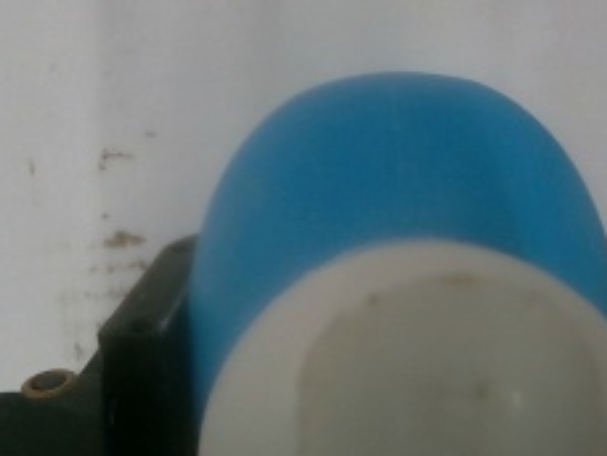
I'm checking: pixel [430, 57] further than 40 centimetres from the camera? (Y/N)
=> N
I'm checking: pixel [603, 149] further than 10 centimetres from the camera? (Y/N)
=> Y
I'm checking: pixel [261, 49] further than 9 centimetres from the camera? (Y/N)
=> Y
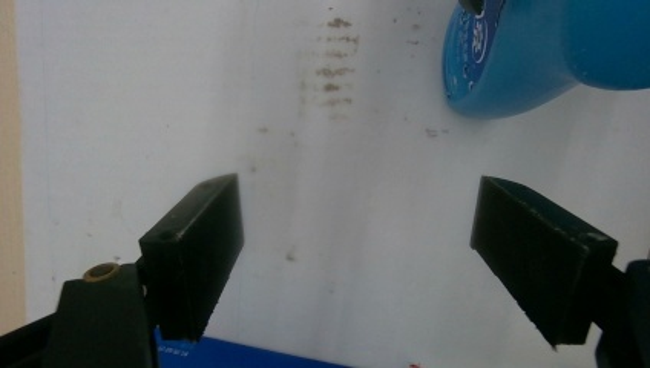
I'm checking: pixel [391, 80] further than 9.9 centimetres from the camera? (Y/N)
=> Y
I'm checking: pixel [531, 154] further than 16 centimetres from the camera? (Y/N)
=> Y
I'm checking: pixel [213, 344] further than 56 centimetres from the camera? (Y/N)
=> N
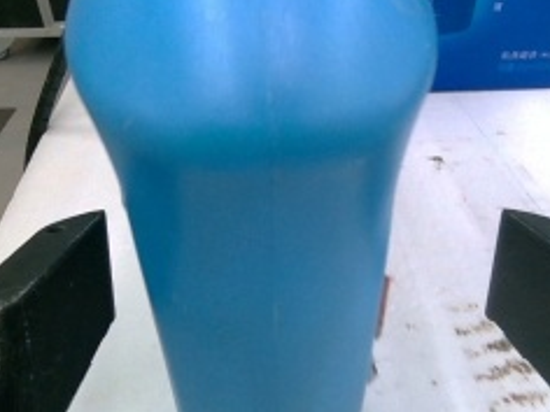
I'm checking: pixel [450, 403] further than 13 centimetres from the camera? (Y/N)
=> Y
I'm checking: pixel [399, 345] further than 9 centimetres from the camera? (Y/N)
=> Y
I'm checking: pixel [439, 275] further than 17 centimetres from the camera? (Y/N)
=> Y
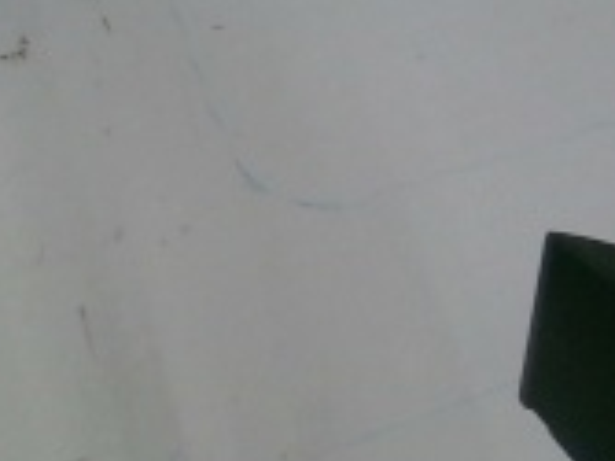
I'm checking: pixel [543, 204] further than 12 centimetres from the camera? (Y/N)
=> Y
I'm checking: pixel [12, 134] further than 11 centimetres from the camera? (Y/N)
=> Y
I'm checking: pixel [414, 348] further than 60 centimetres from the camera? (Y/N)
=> N
